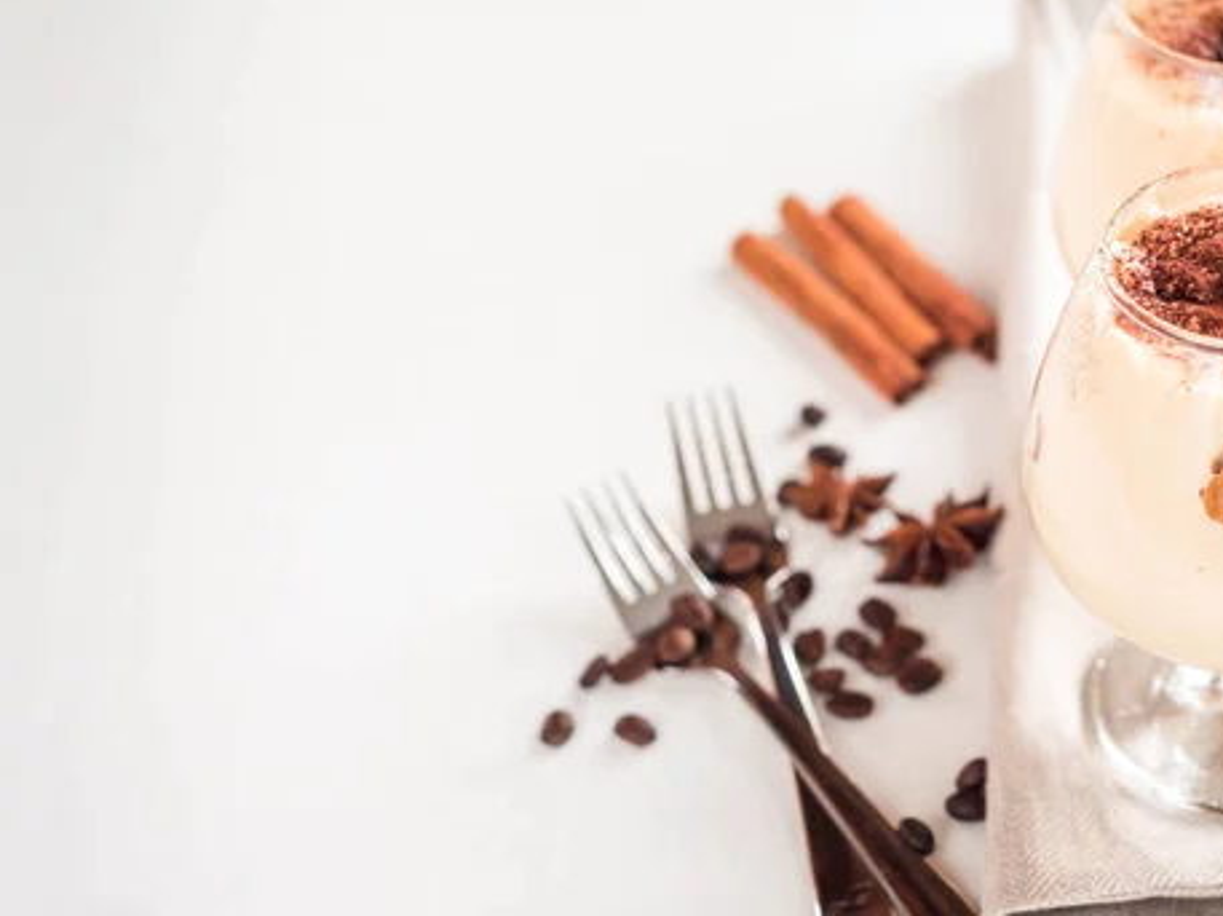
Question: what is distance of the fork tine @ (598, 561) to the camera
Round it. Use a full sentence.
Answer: The depth of the fork tine @ (598, 561) is 67 cm.

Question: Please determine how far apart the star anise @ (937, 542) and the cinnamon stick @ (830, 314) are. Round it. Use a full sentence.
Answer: Taking depth into account, the star anise @ (937, 542) and the cinnamon stick @ (830, 314) are 9 cm apart.

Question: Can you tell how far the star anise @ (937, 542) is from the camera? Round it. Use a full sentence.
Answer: The camera sees the star anise @ (937, 542) at a depth of 67 cm.

